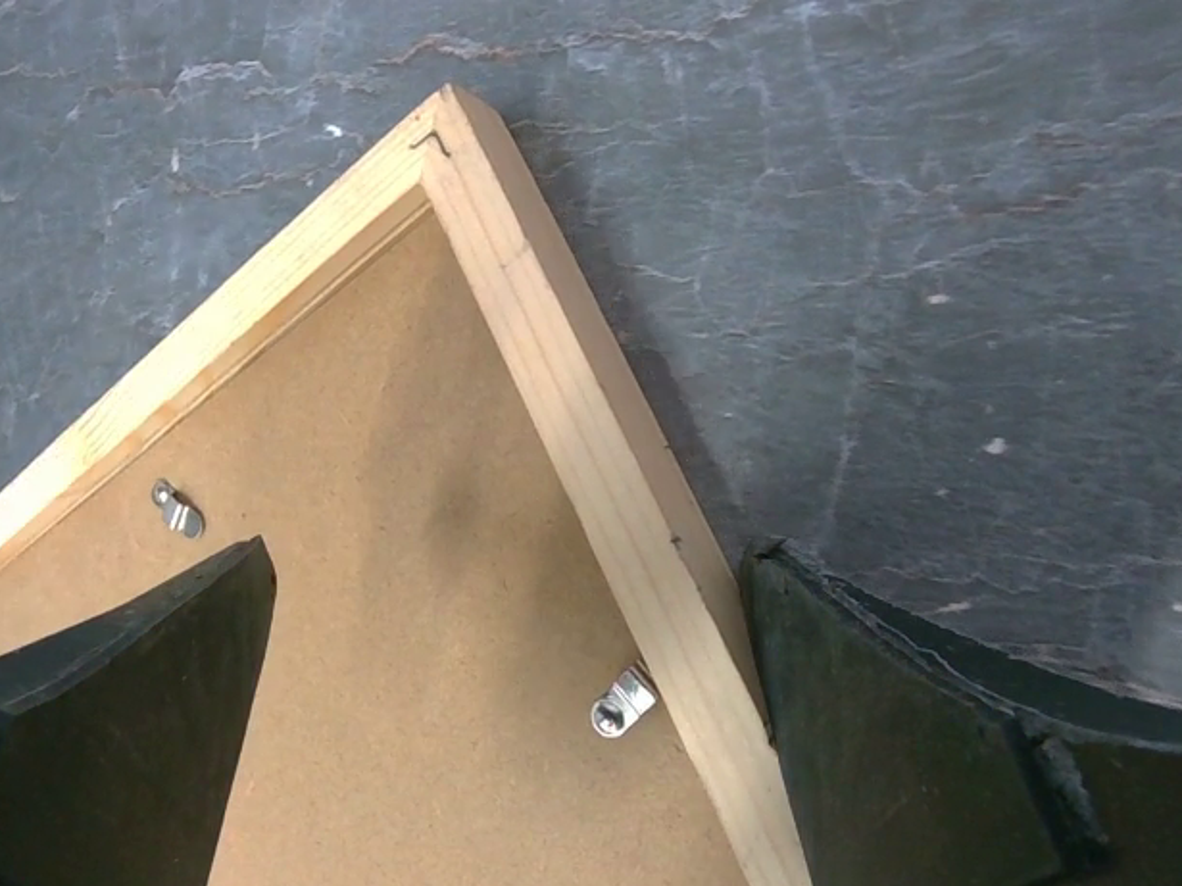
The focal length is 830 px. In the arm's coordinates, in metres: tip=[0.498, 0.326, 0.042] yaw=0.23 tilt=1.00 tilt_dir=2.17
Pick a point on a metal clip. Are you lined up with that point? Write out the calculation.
Metal clip: pixel (179, 517)
Spot straight below the gripper: (553, 549)
Offset right in the image ≈ -0.109 m
Offset up in the image ≈ 0.004 m
Image right, in the arm's axes = (cos(yaw), sin(yaw)) = (cos(0.23), sin(0.23)) = (0.974, 0.228)
Image up, in the arm's axes = (-sin(yaw), cos(yaw)) = (-0.228, 0.974)
Move = offset right × image right + offset up × image up = -0.109 × (0.974, 0.228) + 0.004 × (-0.228, 0.974) = (-0.107, -0.021) m
New position = tip + move = (0.498, 0.326) + (-0.107, -0.021) = (0.391, 0.305) m
Length of the move = √((-0.107)² + (-0.021)²) = 0.109 m
Lined up (within 0.02 m)? 0.109 ≥ 0.02, so no
